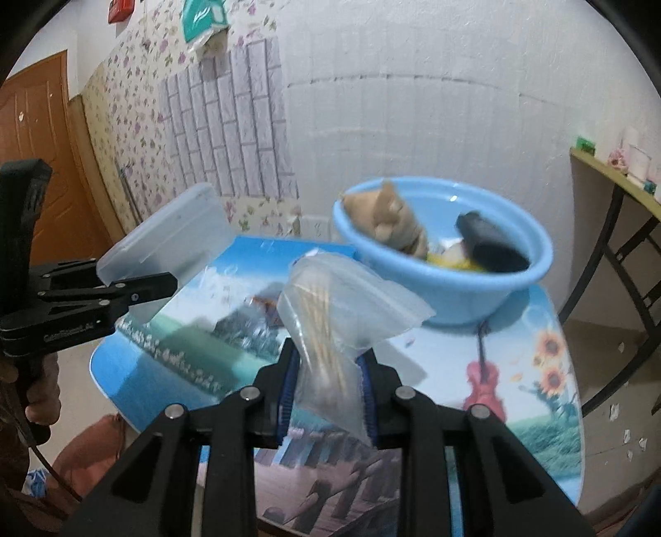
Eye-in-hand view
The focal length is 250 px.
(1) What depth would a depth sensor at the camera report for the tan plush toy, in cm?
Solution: That's 18.0 cm.
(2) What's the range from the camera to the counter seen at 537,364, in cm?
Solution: About 18.2 cm.
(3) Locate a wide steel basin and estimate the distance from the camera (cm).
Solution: I can't tell, because I don't see any wide steel basin.
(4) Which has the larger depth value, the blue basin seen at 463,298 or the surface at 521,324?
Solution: The surface at 521,324 lies farther out.
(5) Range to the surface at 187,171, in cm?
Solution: It's roughly 94.3 cm from the lens.
